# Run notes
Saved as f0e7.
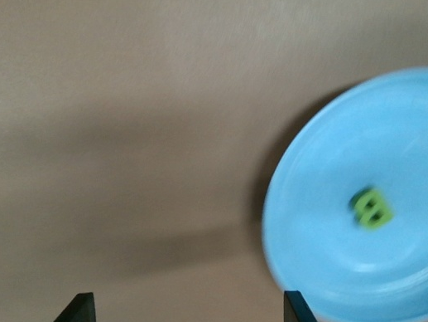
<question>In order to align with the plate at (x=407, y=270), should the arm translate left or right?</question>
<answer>Right.</answer>
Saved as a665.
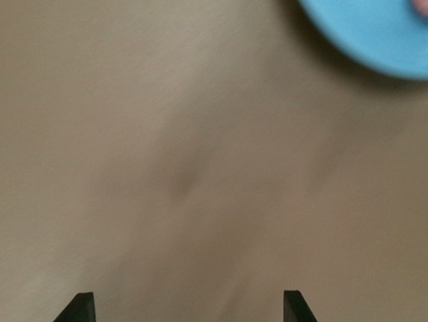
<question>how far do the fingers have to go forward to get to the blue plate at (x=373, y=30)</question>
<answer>Approximately 6.4 centimeters.</answer>
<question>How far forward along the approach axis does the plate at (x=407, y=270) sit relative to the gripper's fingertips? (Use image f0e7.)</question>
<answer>Approximately 9.5 centimeters.</answer>
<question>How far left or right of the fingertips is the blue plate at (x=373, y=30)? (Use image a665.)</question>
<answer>Right 12.0 centimeters.</answer>
